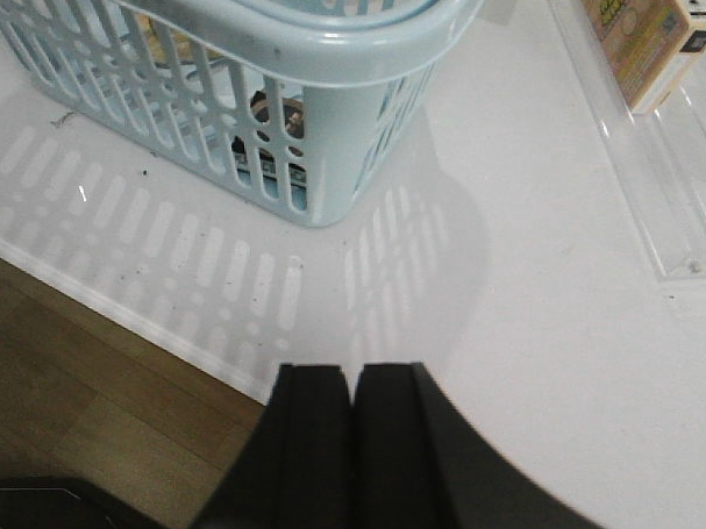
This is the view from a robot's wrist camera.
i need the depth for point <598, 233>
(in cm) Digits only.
39.9

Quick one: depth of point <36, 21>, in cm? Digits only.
30.7

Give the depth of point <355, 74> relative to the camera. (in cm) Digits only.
20.5

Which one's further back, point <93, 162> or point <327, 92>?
point <93, 162>

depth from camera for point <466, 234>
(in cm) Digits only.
38.8

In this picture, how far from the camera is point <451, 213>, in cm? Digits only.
39.5

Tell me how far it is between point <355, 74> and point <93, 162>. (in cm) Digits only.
25.1

